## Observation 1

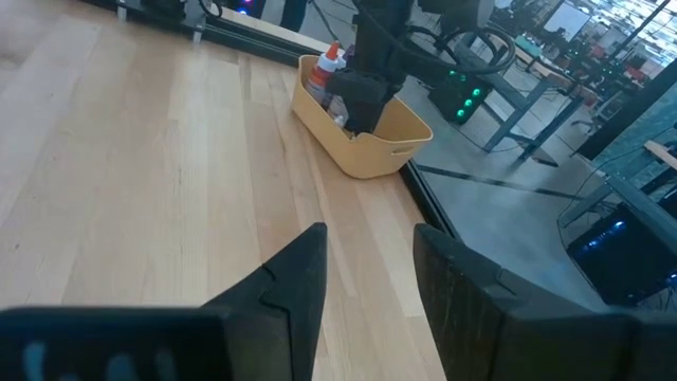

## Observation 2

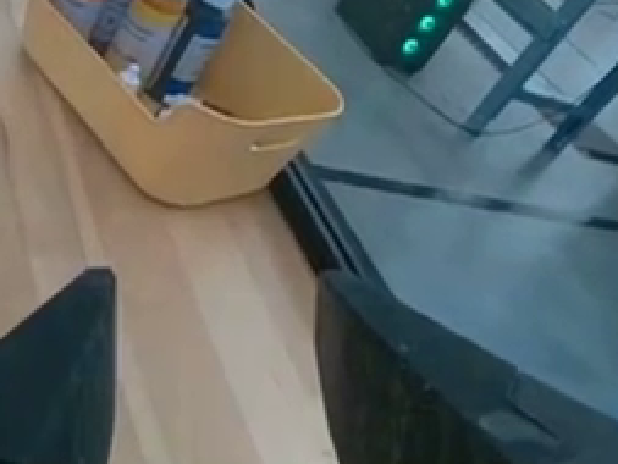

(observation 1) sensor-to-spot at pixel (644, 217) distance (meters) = 2.2
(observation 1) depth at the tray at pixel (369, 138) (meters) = 0.4
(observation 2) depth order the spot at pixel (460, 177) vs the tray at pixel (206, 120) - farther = spot at pixel (460, 177)
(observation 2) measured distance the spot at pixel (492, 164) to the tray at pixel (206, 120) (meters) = 3.1
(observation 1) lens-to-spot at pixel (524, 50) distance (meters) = 3.0
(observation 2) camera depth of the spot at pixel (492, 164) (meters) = 3.4
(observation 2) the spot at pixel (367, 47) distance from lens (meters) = 3.6
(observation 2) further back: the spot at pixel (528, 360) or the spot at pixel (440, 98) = spot at pixel (440, 98)
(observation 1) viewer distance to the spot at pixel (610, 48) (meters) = 3.4
